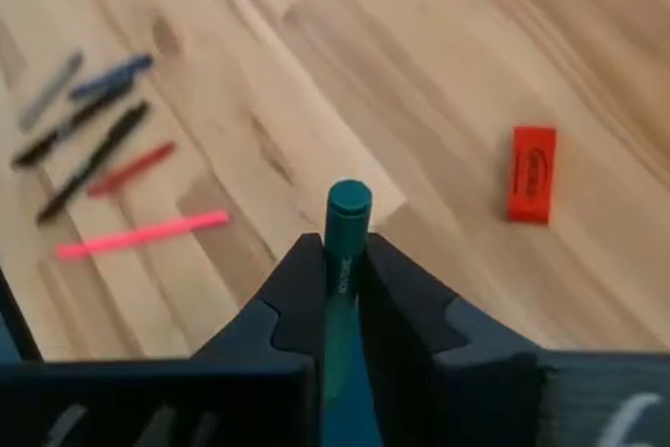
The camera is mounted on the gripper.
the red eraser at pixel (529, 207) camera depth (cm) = 25
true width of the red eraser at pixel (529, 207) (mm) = 18
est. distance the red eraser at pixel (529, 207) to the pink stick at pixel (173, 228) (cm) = 23
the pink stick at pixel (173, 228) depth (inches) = 14
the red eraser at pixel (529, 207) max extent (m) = 0.05
